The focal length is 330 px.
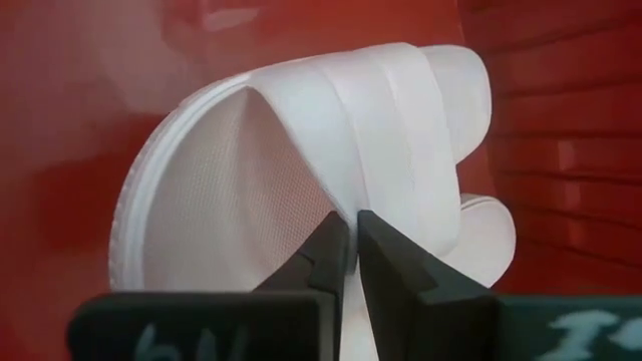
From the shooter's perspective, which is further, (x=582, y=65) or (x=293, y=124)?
(x=582, y=65)

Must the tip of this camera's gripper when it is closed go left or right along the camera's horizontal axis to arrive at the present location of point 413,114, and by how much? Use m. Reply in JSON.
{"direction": "right", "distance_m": 0.027}

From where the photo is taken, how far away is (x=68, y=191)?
14.6cm

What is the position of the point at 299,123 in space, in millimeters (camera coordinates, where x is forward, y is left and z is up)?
(107, 7, 19)

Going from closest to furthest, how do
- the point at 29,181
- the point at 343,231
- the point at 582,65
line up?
1. the point at 343,231
2. the point at 29,181
3. the point at 582,65

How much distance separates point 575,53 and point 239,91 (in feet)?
0.685

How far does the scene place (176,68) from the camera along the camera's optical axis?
164 millimetres

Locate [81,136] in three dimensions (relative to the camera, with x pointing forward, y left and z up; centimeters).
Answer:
(14.6, 10.8, 2.0)

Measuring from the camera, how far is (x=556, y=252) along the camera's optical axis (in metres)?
0.257

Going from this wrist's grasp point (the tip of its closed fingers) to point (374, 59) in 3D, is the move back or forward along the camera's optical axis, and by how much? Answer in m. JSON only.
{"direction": "forward", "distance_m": 0.020}

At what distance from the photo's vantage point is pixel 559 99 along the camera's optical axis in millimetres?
215

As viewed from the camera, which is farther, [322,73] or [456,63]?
[456,63]

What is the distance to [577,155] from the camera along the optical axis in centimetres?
22.0

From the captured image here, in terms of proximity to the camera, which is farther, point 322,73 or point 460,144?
point 460,144

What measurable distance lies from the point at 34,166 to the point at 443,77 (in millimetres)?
211

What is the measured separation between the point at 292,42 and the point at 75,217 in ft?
0.476

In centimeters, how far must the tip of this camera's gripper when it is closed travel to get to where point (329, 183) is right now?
1.9

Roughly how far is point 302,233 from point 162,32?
12.1 centimetres

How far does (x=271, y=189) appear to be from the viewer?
13.2 cm

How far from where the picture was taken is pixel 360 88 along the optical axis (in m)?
0.120

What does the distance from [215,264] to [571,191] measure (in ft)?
0.813

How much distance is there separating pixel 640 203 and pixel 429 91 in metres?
0.178

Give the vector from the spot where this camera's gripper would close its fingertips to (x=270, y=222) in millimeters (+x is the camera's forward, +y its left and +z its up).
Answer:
(25, 31, 1)

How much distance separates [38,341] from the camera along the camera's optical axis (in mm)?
143

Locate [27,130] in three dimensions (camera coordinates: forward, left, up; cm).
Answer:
(13.6, 12.4, 2.1)

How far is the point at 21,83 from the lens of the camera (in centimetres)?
13.4

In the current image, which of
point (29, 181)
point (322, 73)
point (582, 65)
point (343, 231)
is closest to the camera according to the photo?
point (343, 231)
